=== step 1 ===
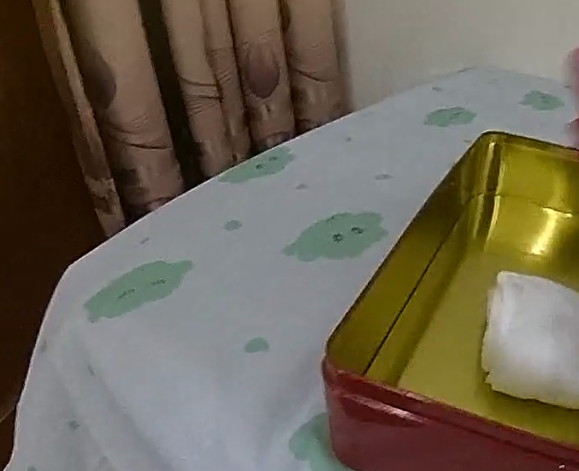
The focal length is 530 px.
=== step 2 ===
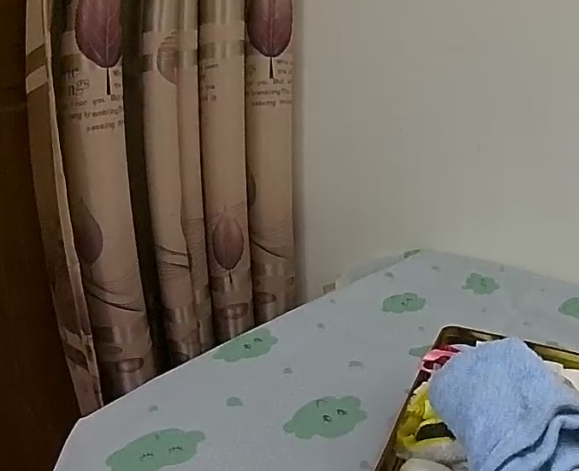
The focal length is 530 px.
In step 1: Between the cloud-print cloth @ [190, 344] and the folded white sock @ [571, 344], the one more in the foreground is the folded white sock.
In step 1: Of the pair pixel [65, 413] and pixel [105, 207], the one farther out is pixel [105, 207].
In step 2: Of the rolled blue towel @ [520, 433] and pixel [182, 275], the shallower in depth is the rolled blue towel @ [520, 433].
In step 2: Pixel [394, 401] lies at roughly 15.4 inches from the camera.
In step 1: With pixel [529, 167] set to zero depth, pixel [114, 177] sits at 14.5 inches.
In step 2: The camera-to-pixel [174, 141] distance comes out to 29.1 inches.
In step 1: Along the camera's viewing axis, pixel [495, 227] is 12.9 inches out.
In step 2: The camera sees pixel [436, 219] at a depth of 30.4 inches.
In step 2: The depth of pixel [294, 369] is 17.2 inches.
